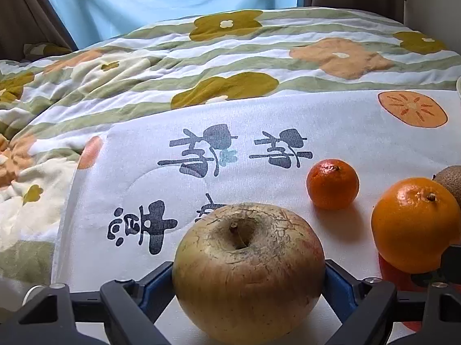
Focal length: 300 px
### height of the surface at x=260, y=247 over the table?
The surface at x=260, y=247 is 6.6 cm above the table.

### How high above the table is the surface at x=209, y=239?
The surface at x=209, y=239 is 6.4 cm above the table.

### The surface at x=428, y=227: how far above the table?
Relative to the table, the height of the surface at x=428, y=227 is 4.2 cm.

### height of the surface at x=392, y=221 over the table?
Relative to the table, the height of the surface at x=392, y=221 is 3.7 cm.

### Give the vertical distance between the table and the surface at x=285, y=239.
The surface at x=285, y=239 is 6.5 cm above the table.

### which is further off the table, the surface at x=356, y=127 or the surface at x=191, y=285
The one that's higher is the surface at x=191, y=285.

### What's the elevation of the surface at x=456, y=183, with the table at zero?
Measured up from the table, the surface at x=456, y=183 is at 3.1 cm.

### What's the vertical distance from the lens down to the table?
The lens's height over the table is 16.9 cm.

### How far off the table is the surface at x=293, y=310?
Measured up from the table, the surface at x=293, y=310 is at 5.3 cm.

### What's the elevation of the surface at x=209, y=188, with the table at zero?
Relative to the table, the height of the surface at x=209, y=188 is 0.0 cm.

